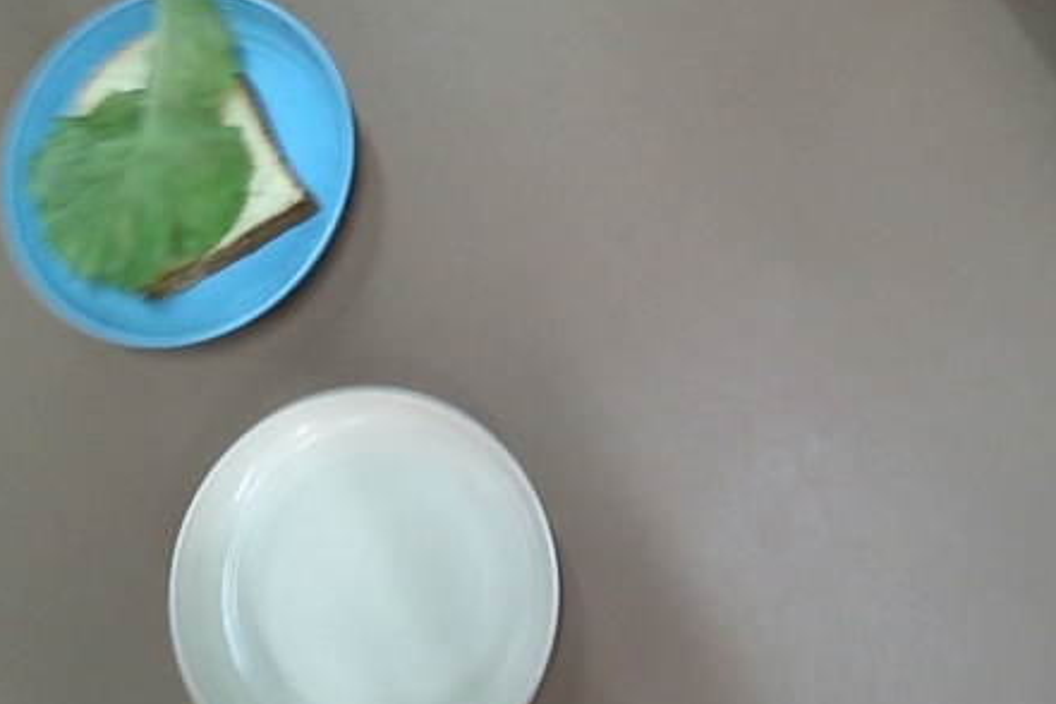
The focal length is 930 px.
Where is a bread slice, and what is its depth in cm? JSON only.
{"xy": [281, 202], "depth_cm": 48.6}
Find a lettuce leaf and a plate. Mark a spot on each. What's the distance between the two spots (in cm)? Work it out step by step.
Lettuce leaf: at (137, 183), depth ≈ 47.5 cm
Plate: at (367, 585), depth ≈ 47.0 cm
Offset across the image ≈ 23.9 cm
Depth offset = 47.5 − 47.0 = 0.5 cm
Total distance = √(offset across the image² + depth offset²) = √(23.9² + 0.5²) = 23.9 cm
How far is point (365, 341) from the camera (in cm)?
49.0
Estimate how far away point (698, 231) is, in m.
0.477
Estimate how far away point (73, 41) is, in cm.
50.3
